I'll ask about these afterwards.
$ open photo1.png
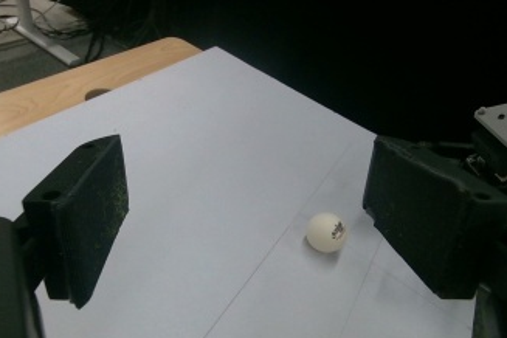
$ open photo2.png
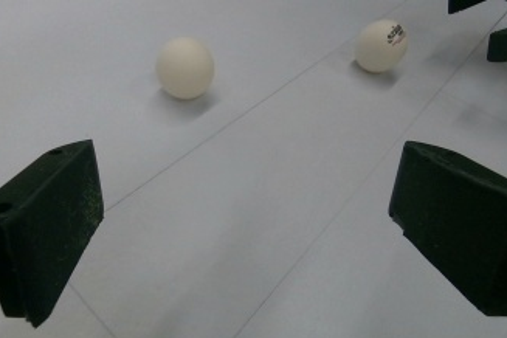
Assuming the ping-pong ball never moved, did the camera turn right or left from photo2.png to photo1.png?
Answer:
Left
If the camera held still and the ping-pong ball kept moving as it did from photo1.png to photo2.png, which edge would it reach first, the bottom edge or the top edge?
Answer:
The top edge
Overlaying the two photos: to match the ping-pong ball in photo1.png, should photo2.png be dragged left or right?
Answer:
Right
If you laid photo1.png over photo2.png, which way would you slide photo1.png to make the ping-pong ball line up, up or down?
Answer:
Up
